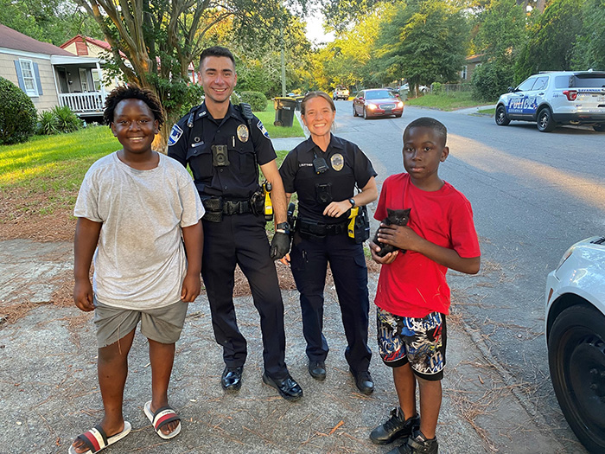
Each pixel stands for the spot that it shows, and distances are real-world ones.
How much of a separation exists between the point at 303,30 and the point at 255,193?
445 inches

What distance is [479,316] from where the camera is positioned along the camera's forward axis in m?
3.69

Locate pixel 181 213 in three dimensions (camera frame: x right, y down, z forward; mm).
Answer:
(-667, -76, 2291)

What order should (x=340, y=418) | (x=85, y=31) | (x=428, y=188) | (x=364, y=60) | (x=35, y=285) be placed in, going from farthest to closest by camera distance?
(x=364, y=60), (x=85, y=31), (x=35, y=285), (x=340, y=418), (x=428, y=188)

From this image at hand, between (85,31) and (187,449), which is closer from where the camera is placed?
(187,449)

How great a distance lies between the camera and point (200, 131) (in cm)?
265

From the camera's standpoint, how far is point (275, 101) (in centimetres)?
1841

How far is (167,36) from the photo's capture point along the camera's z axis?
898cm

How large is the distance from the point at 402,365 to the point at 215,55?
2.12 meters

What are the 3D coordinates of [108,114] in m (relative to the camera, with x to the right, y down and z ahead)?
(-1.04, -0.60, 2.23)

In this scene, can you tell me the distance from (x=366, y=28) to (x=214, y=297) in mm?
68148

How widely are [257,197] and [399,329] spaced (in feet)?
3.82

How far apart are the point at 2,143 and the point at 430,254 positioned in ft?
54.0

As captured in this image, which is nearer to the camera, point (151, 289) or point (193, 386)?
point (151, 289)

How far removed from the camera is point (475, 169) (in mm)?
8930

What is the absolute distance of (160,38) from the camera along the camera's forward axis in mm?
8766

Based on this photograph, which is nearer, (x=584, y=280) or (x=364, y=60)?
(x=584, y=280)

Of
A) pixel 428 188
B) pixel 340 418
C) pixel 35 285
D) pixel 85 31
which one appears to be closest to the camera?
pixel 428 188

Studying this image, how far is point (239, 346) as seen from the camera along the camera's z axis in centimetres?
288

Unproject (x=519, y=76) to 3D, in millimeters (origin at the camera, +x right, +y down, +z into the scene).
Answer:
(11782, -8151, 22609)

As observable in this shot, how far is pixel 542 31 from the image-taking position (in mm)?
20625

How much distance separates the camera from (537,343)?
3.23 meters

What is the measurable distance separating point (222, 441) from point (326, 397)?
0.71 meters
